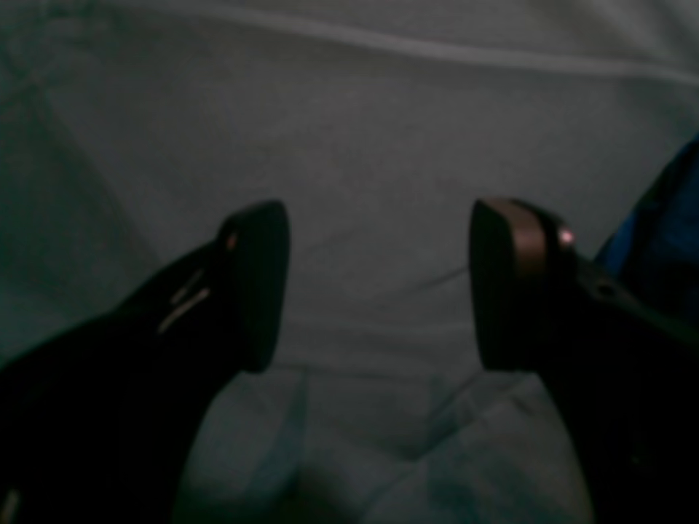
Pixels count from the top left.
Q: Please report the distance between the lens and the point at [325, 249]. Measure in cm. Just the number.
A: 18.4
Q: Depth estimate for the point at [525, 455], please. Measure in cm. Just the number.
A: 17.7
Q: I'd like to know which is nearer the camera: the point at [261, 302] or the point at [405, 451].
A: point at [261, 302]
Q: camera to the point at [194, 104] distance pls
Measure in cm. Just the number.
A: 18.7
Q: i need the depth for the point at [424, 321]
Measure in cm. Just the number.
A: 18.2
Q: Report the depth value at the point at [225, 100]. Measure in cm. Just the number.
A: 18.8
Q: In the actual world, the point at [424, 321] is how far from the point at [261, 302] in cm? Just the number.
A: 10.5
Q: What distance separates the point at [325, 249] from the point at [194, 104] in cm? Just the number.
A: 8.7
